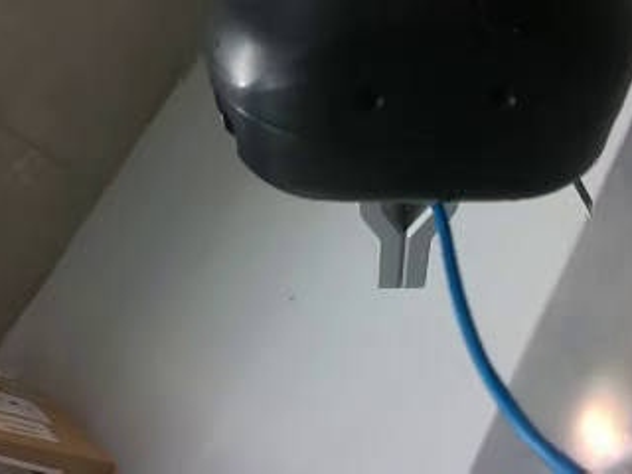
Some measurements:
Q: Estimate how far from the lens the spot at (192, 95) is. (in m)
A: Around 2.26 meters.
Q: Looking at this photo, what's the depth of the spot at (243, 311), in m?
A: Around 1.44 meters.
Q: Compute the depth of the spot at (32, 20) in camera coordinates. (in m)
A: Around 1.99 meters.
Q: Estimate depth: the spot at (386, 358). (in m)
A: Around 1.11 meters.
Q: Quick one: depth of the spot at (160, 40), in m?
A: Around 2.29 meters.
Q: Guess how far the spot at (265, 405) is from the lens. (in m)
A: Around 1.23 meters.
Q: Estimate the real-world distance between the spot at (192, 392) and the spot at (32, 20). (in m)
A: Around 1.34 meters.
